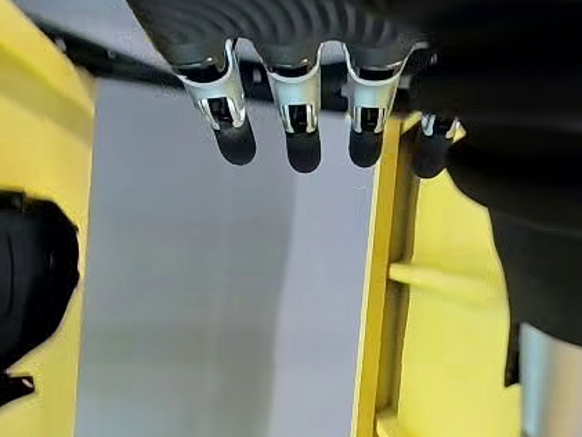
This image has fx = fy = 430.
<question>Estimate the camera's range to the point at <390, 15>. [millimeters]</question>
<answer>71 mm</answer>
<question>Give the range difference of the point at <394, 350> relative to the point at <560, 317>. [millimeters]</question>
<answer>436 mm</answer>
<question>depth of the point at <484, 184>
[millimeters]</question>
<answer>63 mm</answer>
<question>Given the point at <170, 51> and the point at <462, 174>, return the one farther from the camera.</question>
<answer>the point at <170, 51></answer>
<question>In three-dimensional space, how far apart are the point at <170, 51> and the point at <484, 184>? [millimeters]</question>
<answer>81 mm</answer>
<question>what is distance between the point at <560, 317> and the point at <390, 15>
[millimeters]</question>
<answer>51 mm</answer>
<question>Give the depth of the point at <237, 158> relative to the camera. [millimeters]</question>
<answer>185 mm</answer>
